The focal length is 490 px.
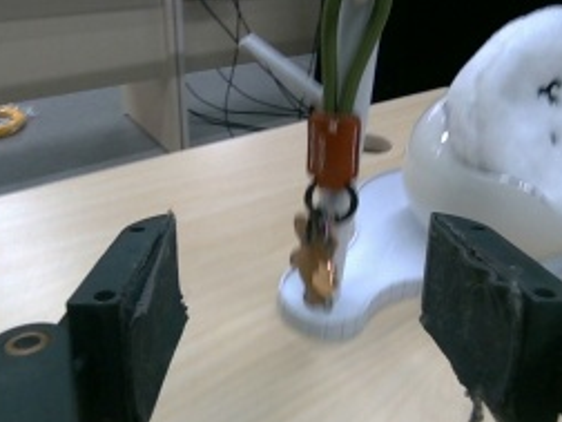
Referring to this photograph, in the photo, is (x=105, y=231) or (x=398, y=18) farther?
(x=398, y=18)

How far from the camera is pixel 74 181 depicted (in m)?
0.43

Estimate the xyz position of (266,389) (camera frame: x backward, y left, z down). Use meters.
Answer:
(-0.259, 0.008, 0.096)

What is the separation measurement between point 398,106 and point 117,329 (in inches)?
24.12

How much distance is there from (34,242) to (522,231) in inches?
13.14

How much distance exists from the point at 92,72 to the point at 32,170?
0.46 m

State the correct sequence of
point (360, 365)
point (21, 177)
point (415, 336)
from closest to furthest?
1. point (360, 365)
2. point (415, 336)
3. point (21, 177)

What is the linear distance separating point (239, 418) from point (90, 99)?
2368mm

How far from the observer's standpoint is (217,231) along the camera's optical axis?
1.247ft

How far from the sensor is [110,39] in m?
1.50

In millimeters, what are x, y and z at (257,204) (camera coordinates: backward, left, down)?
(-417, 21, -6)

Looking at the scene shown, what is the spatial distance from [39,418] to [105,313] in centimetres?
1.8

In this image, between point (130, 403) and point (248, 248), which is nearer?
point (130, 403)

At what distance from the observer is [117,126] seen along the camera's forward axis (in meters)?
2.09

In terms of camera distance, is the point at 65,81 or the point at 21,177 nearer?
the point at 65,81

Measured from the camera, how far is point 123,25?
150.9cm

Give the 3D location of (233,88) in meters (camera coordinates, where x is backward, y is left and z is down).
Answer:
(-2.207, 0.221, -0.559)

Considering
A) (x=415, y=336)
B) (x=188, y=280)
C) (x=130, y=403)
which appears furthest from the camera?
(x=188, y=280)

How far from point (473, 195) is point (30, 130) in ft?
6.87

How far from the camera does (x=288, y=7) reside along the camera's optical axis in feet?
5.70

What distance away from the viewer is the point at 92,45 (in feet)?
4.86

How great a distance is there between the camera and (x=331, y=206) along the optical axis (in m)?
0.25

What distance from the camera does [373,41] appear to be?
0.693 ft
